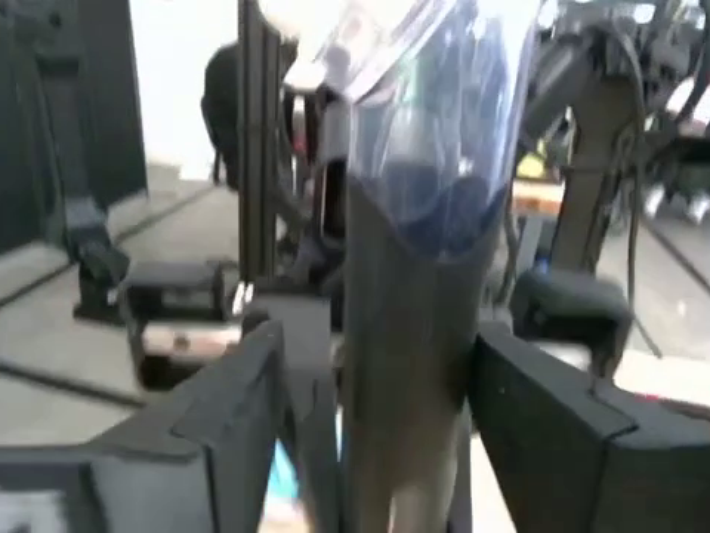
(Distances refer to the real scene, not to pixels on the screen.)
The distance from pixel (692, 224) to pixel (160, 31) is 4.59 m.
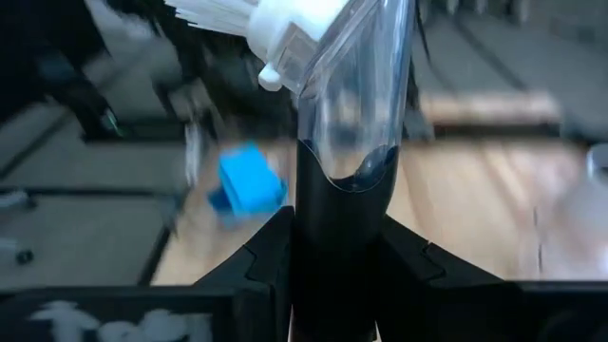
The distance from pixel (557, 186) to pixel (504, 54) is 3.18 m.
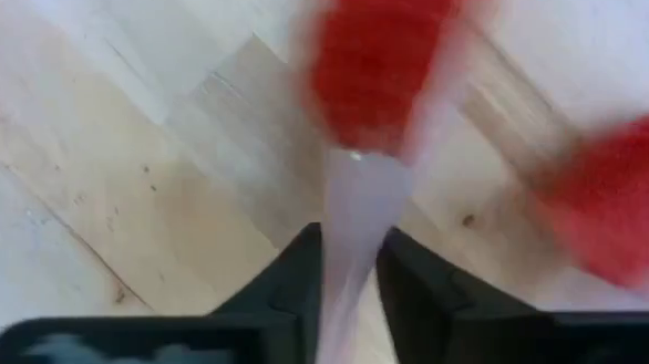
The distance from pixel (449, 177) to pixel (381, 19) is 0.06 m.
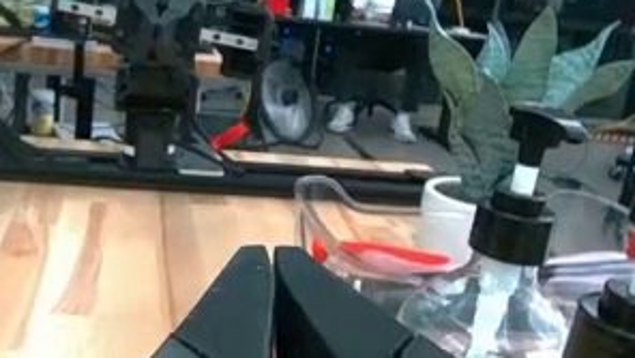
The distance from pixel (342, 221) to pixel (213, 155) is 0.17 m.
